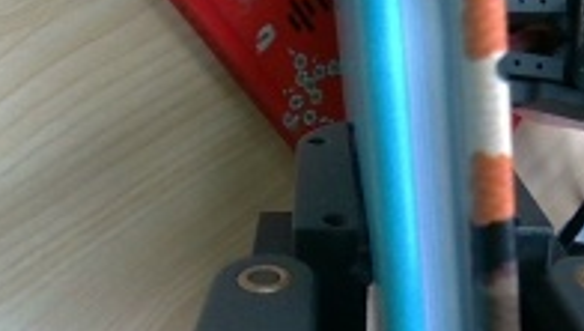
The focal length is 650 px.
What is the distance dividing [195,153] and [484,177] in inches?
8.27

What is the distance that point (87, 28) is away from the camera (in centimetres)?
23.6

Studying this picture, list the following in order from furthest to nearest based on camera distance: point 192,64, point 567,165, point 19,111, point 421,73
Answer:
1. point 567,165
2. point 192,64
3. point 19,111
4. point 421,73

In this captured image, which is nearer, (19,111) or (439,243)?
(439,243)

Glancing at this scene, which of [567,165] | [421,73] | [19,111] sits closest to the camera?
[421,73]

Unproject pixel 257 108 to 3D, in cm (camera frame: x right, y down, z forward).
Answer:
(-1.4, -2.5, 28.3)

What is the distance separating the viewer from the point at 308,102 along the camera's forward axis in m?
0.29

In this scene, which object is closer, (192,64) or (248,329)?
(248,329)

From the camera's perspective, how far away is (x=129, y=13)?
245 mm

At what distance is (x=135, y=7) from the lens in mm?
246

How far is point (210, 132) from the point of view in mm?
269

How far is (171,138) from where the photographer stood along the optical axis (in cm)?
25.9

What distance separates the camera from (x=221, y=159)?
0.27m

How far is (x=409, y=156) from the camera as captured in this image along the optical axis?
2.65 inches

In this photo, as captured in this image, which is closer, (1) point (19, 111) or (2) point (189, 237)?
(1) point (19, 111)

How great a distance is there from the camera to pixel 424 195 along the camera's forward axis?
0.221 ft

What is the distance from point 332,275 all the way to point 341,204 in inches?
0.42

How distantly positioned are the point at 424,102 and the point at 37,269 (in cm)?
19.8

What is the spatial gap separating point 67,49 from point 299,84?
9.7 centimetres

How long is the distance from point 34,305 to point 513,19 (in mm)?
236

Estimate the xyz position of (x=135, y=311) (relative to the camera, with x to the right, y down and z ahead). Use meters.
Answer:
(-0.060, 0.057, 0.254)

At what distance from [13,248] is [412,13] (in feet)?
0.65

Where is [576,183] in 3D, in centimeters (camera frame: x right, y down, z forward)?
(20.6, 1.3, 45.6)
